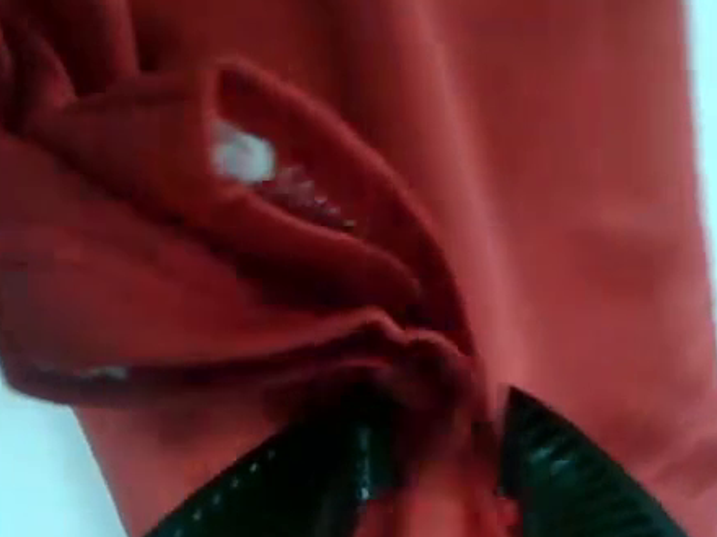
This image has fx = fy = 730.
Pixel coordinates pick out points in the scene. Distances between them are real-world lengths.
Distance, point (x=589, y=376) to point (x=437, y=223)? 0.05 m
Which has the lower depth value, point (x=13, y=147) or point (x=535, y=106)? point (x=13, y=147)
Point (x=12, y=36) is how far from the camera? 0.12 m
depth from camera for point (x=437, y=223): 0.13 m
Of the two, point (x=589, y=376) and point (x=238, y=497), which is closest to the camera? point (x=238, y=497)
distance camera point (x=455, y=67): 0.13 m
